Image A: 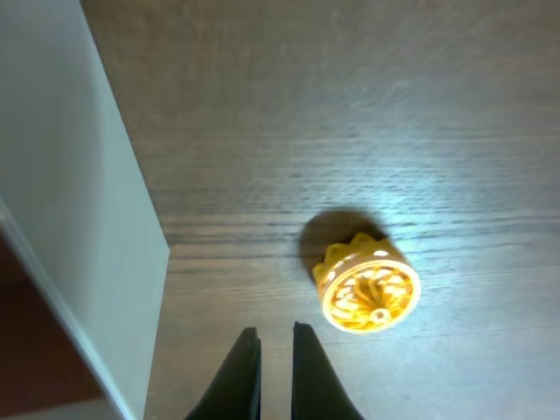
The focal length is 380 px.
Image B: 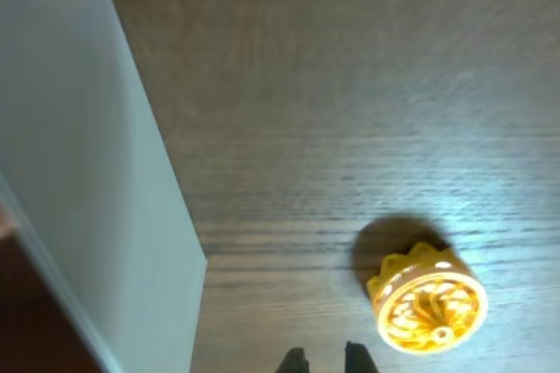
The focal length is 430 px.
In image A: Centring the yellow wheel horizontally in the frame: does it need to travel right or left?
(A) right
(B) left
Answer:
B
